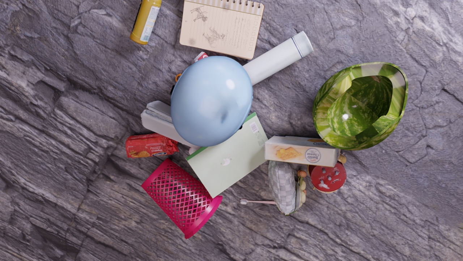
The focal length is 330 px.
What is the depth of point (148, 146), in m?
1.05
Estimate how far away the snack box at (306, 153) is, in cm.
99.6
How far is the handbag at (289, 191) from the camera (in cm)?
107.9
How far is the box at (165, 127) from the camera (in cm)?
102.7
